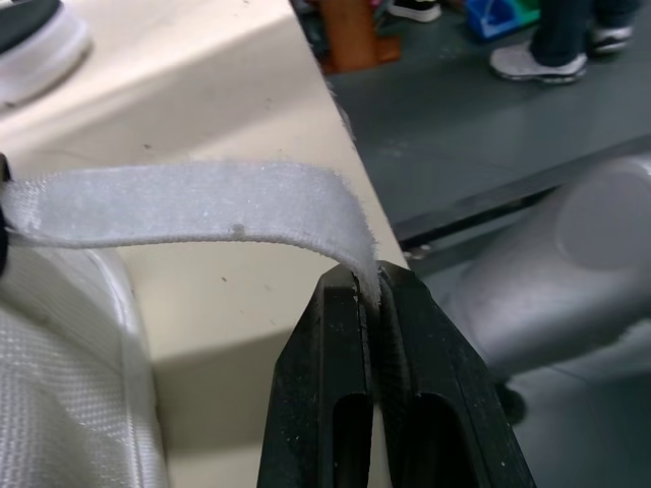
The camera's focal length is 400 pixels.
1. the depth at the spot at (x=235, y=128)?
0.167m, roughly.
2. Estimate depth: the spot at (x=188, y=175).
Somewhere near 0.067m.
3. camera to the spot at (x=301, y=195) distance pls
Somewhere near 0.069m.
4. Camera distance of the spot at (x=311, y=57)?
Estimated at 0.185m.
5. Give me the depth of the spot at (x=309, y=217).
0.069m or so.
